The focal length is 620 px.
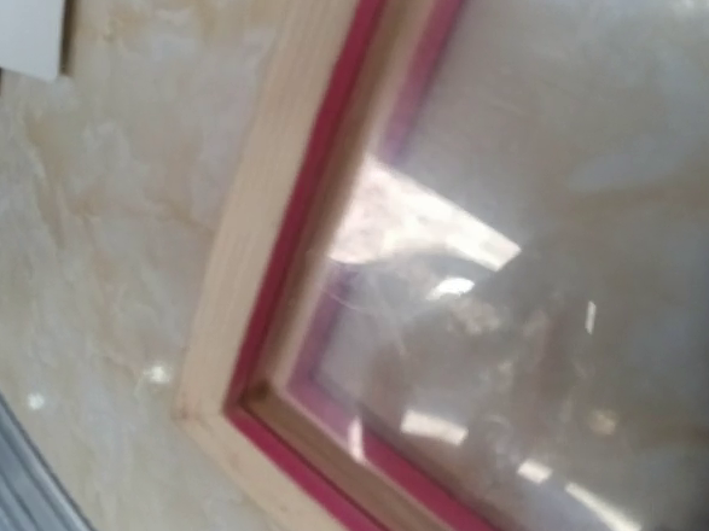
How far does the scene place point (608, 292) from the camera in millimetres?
95

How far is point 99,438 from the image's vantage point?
0.667 feet

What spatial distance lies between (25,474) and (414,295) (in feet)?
0.752

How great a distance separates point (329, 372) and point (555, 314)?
0.172 feet

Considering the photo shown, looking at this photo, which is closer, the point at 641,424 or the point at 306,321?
the point at 641,424

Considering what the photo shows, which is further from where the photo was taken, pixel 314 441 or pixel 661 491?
pixel 314 441

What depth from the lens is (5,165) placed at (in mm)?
214

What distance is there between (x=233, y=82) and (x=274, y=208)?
0.138ft

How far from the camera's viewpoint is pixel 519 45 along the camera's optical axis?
3.80 inches

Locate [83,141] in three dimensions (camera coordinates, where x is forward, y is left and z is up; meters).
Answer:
(0.177, 0.082, 0.038)

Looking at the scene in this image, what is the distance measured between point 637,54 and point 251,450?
103 millimetres

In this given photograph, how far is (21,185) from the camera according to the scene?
207 millimetres

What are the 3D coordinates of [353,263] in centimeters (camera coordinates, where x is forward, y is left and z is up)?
(12.4, 0.0, 0.0)

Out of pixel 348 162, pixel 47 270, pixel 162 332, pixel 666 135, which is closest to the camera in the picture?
pixel 666 135

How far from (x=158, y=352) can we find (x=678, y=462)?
0.135 metres

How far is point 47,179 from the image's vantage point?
194 millimetres

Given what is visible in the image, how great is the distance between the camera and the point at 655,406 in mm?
93

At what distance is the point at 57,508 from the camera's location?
23.8 centimetres

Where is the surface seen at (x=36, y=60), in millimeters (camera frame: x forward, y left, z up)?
(183, 104, 67)

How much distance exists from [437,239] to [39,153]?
15.3 cm

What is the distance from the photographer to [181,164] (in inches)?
5.94

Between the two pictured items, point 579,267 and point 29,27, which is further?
point 29,27

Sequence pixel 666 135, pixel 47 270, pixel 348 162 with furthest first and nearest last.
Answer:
1. pixel 47 270
2. pixel 348 162
3. pixel 666 135
